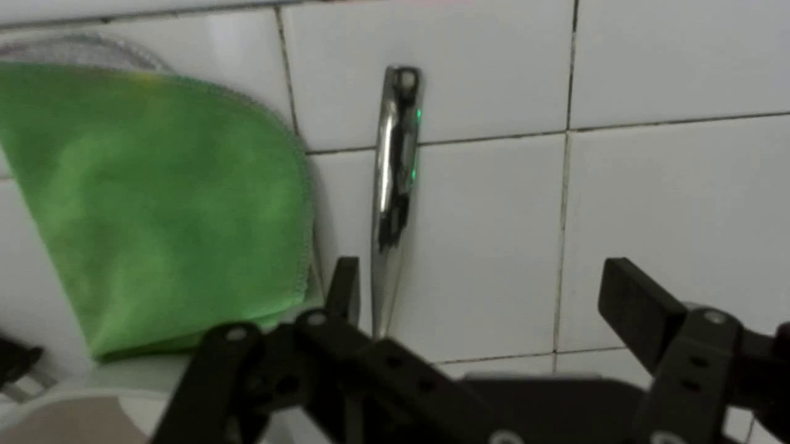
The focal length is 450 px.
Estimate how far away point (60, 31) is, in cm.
16.6
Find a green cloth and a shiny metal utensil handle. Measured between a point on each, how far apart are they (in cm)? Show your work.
Green cloth: at (179, 203), depth ≈ 17.2 cm
Shiny metal utensil handle: at (395, 161), depth ≈ 18.5 cm
Difference in the image plane ≈ 8.4 cm
Depth difference = 18.5 - 17.2 = 1.3 cm
Straight-line distance = √(difference in the image plane² + depth difference²) = √(8.4² + 1.3²) = 8.5 cm
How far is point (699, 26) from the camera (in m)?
0.174
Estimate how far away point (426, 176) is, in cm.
19.2
